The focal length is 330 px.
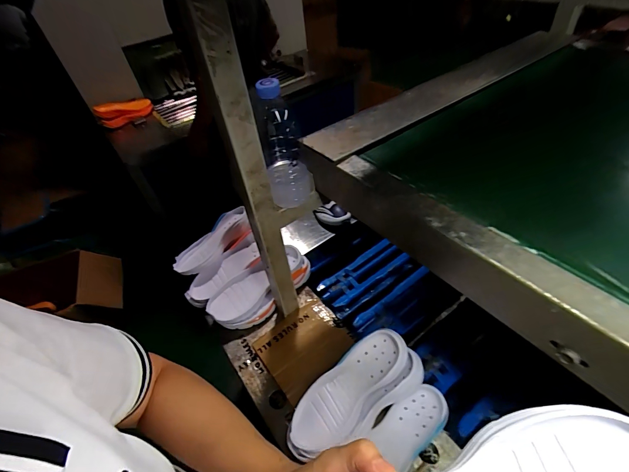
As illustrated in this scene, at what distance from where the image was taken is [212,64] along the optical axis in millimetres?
364

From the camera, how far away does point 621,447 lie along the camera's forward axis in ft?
0.665

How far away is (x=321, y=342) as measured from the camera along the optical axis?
0.687 m

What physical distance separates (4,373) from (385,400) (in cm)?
50.4

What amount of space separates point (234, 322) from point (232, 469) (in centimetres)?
42.5

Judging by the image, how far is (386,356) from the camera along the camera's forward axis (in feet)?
1.809

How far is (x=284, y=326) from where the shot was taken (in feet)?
2.355

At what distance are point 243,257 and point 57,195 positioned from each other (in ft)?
5.259

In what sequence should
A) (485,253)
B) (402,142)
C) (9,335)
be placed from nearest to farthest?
(9,335) < (485,253) < (402,142)

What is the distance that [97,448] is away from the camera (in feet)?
0.669

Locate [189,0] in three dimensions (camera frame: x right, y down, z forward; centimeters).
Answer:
(-12.0, -22.6, 31.5)

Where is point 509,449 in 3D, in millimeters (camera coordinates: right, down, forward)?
(130, 142, 218)

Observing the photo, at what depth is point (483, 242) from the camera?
1.152ft

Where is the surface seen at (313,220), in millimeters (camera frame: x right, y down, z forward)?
(-4, -45, 953)

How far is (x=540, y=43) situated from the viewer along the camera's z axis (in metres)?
0.713

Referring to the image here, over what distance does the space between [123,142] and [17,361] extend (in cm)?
161.4

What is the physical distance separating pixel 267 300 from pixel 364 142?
1.422ft

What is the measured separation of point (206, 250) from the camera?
0.825m

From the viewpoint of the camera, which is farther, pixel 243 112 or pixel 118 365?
pixel 243 112

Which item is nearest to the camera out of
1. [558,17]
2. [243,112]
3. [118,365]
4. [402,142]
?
[118,365]

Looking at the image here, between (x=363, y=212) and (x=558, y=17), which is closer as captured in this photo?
(x=363, y=212)

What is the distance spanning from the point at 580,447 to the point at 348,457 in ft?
0.489

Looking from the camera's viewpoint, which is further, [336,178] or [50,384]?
[336,178]
